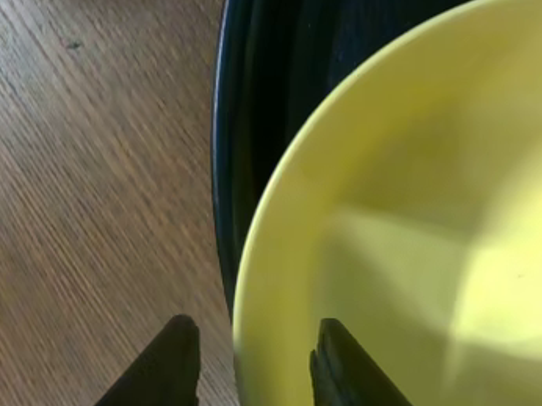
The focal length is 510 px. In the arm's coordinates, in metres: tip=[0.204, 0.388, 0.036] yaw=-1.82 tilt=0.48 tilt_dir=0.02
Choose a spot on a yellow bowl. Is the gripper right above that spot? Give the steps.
Yellow bowl: pixel (492, 220)
Going straight down, the gripper lands at: (251, 341)
Gap right in the image ≈ 0.052 m
Gap up in the image ≈ 0.020 m
Image right, in the arm's axes = (cos(yaw), sin(yaw)) = (cos(-1.82), sin(-1.82)) = (-0.247, -0.969)
Image up, in the arm's axes = (-sin(yaw), cos(yaw)) = (0.969, -0.247)
Move = gap right × image right + gap up × image up = 0.052 × (-0.247, -0.969) + 0.020 × (0.969, -0.247) = (0.007, -0.055) m
New position = tip + move = (0.204, 0.388) + (0.007, -0.055) = (0.211, 0.333) m
Distance to move = √(0.007² + (-0.055)²) = 0.055 m
Lined up (within 0.02 m)? 0.055 ≥ 0.02, so no
